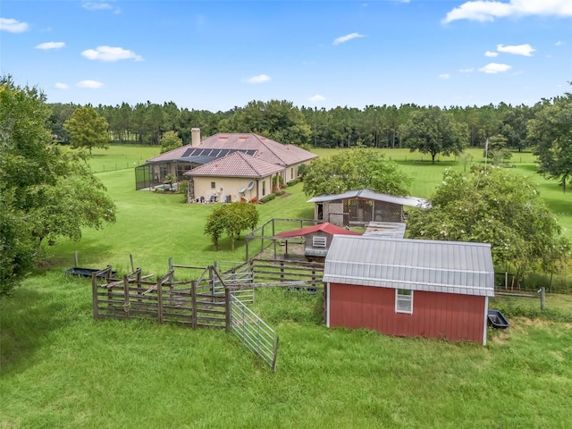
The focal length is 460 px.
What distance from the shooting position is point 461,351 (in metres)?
12.7

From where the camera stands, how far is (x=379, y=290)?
14.1 meters

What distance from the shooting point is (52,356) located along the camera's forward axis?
1266 cm

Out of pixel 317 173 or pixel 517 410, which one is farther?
pixel 317 173

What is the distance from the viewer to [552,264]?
17938 millimetres

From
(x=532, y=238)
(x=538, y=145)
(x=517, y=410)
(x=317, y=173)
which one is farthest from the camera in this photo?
(x=538, y=145)

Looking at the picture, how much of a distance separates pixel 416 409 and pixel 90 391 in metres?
7.48

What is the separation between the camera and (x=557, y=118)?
117 feet

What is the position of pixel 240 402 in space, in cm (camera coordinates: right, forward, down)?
(-101, 1034, 422)

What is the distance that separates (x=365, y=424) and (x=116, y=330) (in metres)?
8.41

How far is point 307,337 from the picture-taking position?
44.4 ft

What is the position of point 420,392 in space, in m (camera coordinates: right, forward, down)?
(3.10, 10.60, 4.11)

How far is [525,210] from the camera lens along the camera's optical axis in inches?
723

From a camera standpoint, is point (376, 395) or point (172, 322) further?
point (172, 322)

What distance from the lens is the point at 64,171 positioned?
1791 cm

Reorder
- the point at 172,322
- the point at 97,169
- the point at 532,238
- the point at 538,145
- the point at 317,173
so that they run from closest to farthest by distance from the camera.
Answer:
the point at 172,322
the point at 532,238
the point at 317,173
the point at 538,145
the point at 97,169

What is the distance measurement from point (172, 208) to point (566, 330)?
28.7m

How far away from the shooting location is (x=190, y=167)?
4622 cm

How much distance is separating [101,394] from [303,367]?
484 centimetres

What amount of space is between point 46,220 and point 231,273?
8040 millimetres

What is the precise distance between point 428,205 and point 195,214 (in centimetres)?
1860

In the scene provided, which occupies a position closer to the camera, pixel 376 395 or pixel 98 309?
pixel 376 395

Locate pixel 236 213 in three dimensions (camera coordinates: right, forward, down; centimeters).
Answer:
(-263, 2444, -7)
